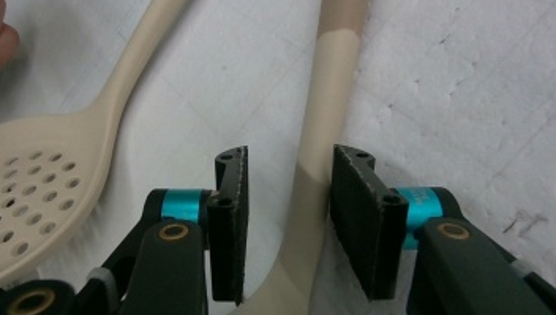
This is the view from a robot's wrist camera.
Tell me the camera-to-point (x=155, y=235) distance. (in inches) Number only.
2.6

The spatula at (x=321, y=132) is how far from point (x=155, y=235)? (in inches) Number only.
2.1

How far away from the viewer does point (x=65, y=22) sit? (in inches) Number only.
9.3

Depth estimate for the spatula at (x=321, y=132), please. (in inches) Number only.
3.9

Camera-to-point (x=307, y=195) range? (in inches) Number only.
3.8

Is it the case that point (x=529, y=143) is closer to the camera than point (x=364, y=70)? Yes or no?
Yes

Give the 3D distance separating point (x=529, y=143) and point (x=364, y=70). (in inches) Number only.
2.1

